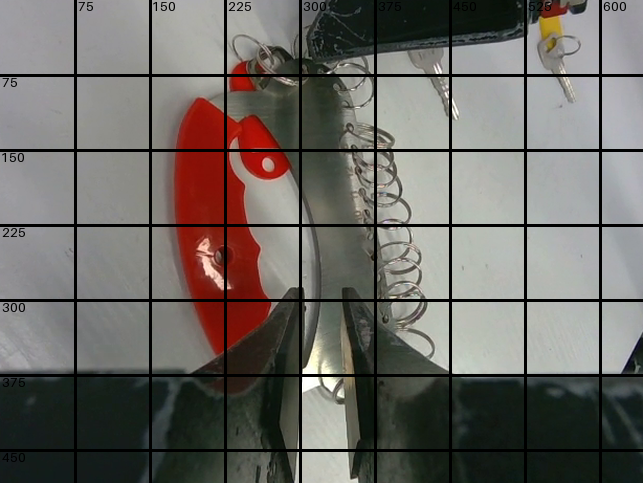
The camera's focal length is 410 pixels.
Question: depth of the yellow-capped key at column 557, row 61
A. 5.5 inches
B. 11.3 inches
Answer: B. 11.3 inches

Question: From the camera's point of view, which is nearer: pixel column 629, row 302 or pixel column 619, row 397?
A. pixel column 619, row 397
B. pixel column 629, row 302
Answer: A. pixel column 619, row 397

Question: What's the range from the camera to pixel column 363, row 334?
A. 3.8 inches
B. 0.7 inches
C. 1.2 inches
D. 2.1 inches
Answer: A. 3.8 inches

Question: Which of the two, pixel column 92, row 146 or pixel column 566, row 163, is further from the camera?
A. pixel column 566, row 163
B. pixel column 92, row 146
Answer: A. pixel column 566, row 163

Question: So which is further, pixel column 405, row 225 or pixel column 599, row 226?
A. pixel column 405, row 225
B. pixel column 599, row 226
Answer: B. pixel column 599, row 226

